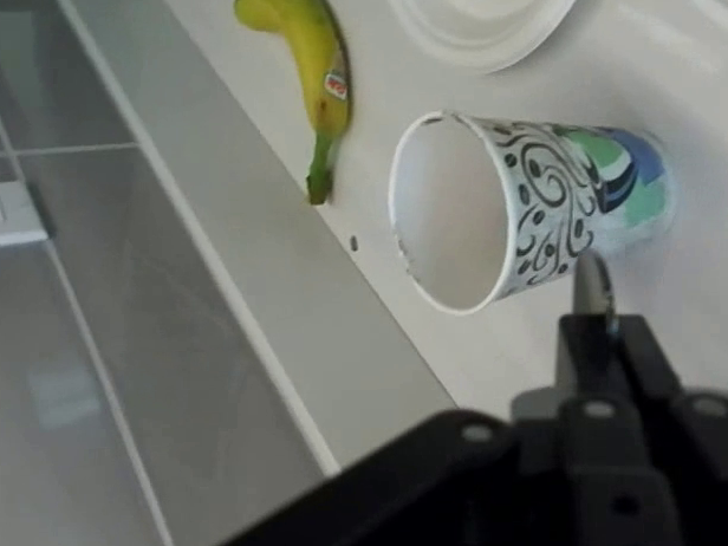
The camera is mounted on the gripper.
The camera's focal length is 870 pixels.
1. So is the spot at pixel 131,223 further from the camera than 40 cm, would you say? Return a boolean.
true
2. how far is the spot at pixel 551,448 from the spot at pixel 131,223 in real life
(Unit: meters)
Approximately 0.594 m.
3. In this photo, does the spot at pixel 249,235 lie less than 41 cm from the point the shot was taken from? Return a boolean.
false
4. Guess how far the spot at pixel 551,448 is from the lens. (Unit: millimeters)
The camera is 121 mm from the spot at pixel 551,448.
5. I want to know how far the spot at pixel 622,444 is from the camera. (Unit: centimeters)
Looks like 11.6 cm.
